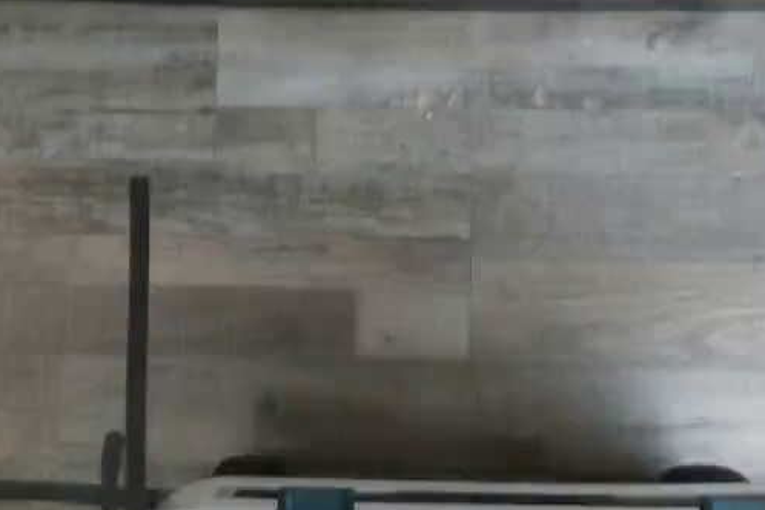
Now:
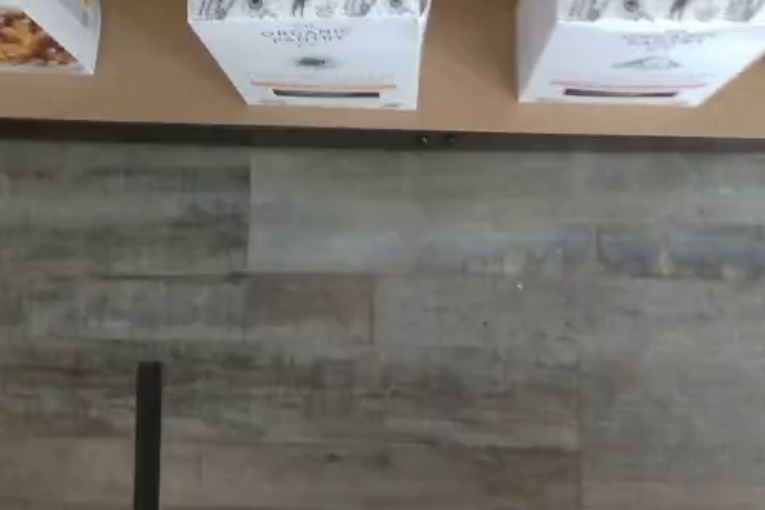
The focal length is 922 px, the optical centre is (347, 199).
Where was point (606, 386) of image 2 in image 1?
[492, 190]
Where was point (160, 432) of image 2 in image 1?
[149, 230]
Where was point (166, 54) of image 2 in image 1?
out of view
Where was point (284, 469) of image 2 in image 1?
[246, 256]
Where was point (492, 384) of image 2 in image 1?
[406, 190]
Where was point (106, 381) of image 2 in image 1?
[105, 191]
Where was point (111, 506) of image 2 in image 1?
[111, 285]
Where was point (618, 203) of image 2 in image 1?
[506, 52]
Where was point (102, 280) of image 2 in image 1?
[99, 112]
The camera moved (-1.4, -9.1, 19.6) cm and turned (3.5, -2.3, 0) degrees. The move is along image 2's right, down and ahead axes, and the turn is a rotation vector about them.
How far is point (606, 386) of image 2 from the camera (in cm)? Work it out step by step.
In image 1: (492, 190)
Lens distortion: small
With the camera's turn undone = (492, 190) rotated by (-3.5, 2.3, 0) degrees = (530, 247)
Shift in y = 247 − 386 = -139 px
Pixels from centre = 247 − 199 = 48 px
Depth = (focal length × move down − pixels from centre × move ahead) / shift = (922 × (-9.1) − 48 × 19.6) / (-139) = (-8390.2 − 940.8) / (-139) = -9331 / (-139) = 67.1 cm
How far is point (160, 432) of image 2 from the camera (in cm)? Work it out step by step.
In image 1: (149, 230)
Lens distortion: small
With the camera's turn undone = (149, 230) rotated by (-3.5, 2.3, 0) degrees = (187, 286)
Shift in y = 286 − 432 = -146 px
Pixels from centre = 286 − 199 = 87 px
Depth = (focal length × move down − pixels from centre × move ahead) / shift = (922 × (-9.1) − 87 × 19.6) / (-146) = (-8390.2 − 1705.2) / (-146) = -10095.4 / (-146) = 69.1 cm
